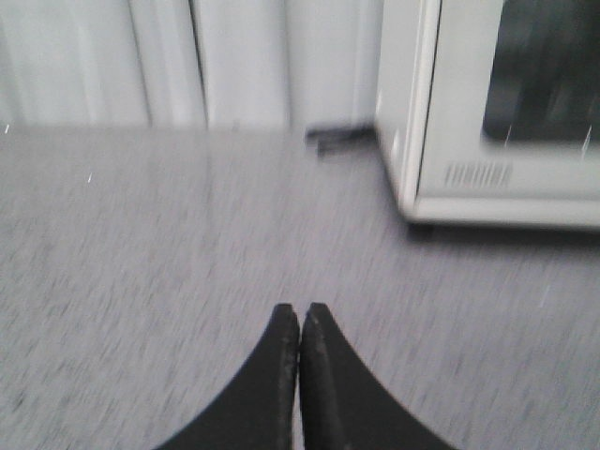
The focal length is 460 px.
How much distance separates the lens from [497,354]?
223 mm

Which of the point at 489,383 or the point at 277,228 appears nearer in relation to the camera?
the point at 489,383

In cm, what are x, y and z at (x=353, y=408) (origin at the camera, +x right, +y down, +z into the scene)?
(0.8, 3.0, 6.9)

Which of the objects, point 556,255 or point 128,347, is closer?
point 128,347

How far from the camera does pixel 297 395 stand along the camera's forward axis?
4.50 inches

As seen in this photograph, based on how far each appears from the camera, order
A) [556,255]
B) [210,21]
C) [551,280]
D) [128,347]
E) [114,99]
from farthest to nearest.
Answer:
[114,99]
[210,21]
[556,255]
[551,280]
[128,347]

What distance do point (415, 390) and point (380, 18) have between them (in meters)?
0.450

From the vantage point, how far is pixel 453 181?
29.4 cm

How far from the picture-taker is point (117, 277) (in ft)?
0.938

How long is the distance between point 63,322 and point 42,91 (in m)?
0.445

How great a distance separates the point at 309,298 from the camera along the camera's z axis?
26.6cm

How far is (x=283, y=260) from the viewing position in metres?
0.303

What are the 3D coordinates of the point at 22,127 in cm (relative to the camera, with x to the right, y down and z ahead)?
(-36.0, -10.2, 60.4)

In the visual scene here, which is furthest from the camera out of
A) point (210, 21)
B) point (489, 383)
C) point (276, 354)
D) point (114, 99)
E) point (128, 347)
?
point (114, 99)

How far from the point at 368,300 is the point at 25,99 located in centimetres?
54.7

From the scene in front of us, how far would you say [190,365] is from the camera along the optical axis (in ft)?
0.719

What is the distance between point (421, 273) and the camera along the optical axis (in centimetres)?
28.9

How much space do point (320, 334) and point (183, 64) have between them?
529 mm

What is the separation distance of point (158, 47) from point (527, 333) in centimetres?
49.9

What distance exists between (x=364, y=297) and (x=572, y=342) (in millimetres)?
105

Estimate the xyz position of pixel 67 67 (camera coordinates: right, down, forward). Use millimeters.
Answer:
(-286, -169, 571)

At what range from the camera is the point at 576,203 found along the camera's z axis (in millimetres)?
278

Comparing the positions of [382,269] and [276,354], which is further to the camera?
[382,269]
